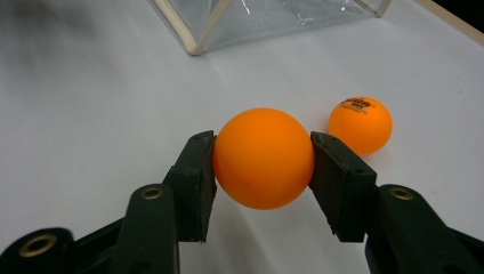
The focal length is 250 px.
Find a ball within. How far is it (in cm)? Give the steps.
Pixel: (360, 118)
Edge pixels: (338, 105), (386, 141)
Span in pixels = √((386 - 338)² + (141 - 105)²) = 60 px
True span ≈ 3.7 cm
Depth = focal length × true span / span in pixels = 250 × 3.7 / 60 = 15.4 cm
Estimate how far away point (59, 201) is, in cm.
13.1
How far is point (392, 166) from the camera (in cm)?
17.7
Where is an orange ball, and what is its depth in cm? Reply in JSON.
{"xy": [263, 155], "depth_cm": 7.1}
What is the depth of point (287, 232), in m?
0.140
